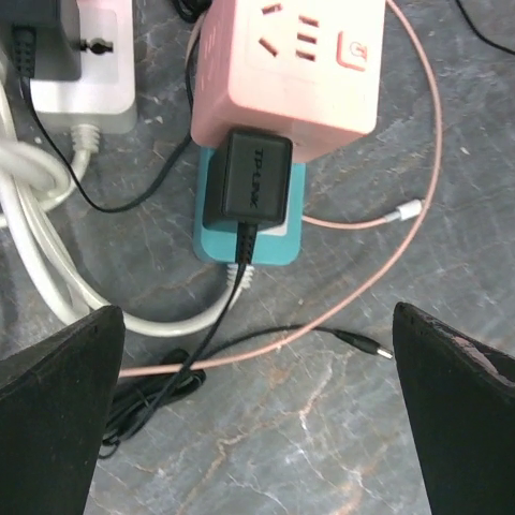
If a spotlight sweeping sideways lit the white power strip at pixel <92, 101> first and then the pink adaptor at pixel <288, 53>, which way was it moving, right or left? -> Right
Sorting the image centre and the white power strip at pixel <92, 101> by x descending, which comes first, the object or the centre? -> The centre
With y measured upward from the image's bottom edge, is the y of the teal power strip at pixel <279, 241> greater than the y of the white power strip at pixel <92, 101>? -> No
